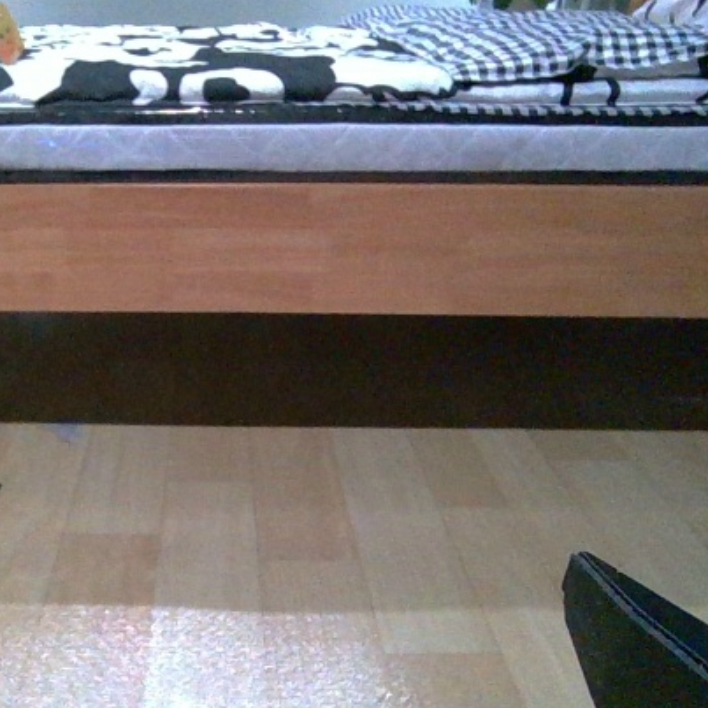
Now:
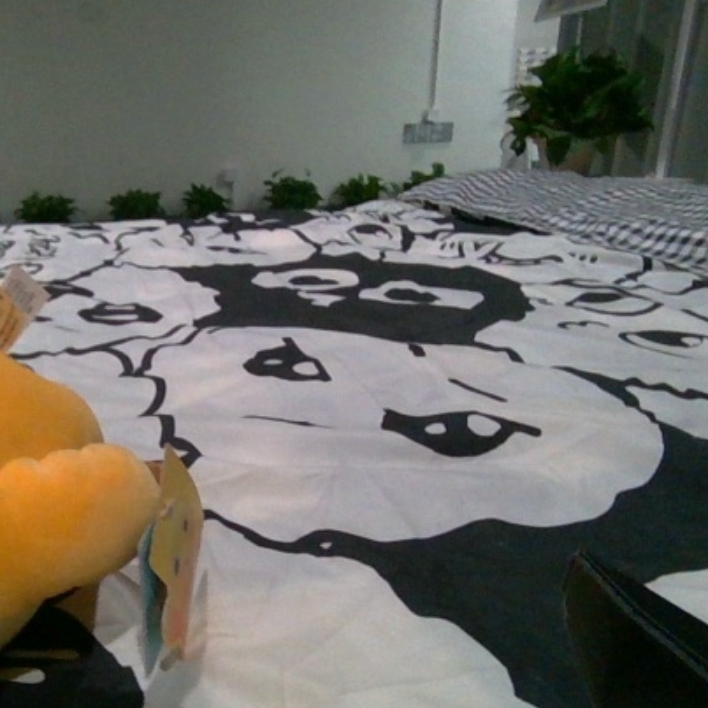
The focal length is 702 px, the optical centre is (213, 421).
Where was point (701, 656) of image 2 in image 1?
on the gripper
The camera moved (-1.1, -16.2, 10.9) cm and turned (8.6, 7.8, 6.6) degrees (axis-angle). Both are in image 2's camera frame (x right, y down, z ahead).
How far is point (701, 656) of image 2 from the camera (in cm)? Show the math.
In image 1: it moves with the camera, so can't triangulate
Depth ~ 7.7 cm
